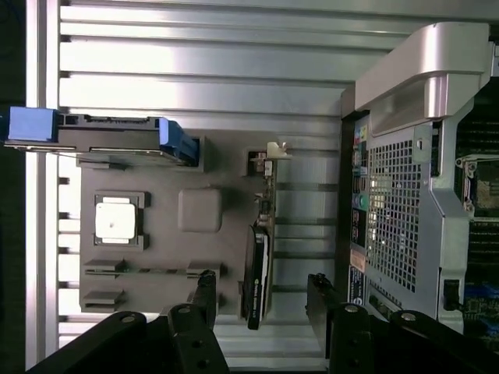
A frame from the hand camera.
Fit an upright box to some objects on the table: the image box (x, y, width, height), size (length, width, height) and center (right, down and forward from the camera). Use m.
- silver computer case: [354, 23, 140, 309], [0.202, 0.045, 0.168], [0.125, 0.001, 0.270] m

